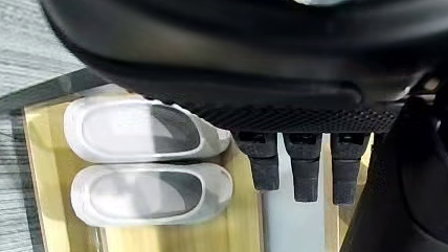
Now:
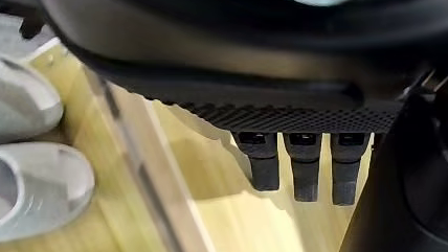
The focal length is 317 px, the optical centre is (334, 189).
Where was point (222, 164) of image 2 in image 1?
hidden
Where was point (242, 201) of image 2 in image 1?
out of view
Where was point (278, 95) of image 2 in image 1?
on the gripper
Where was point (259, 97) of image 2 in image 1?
on the gripper
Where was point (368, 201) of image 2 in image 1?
on the gripper
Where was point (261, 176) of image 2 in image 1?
on the gripper
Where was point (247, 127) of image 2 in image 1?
on the gripper
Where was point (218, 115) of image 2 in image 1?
on the gripper
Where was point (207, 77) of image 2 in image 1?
on the gripper
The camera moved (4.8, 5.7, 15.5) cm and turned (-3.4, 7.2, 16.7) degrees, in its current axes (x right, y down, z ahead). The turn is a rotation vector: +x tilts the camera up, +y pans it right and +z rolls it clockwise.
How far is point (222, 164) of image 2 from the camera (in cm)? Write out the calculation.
Match in image 1: hidden, so can't triangulate
Depth by eye ~ 16.8 cm
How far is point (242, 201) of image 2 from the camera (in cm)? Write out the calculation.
Match in image 1: out of view, so can't triangulate
Depth by eye ~ 18.1 cm
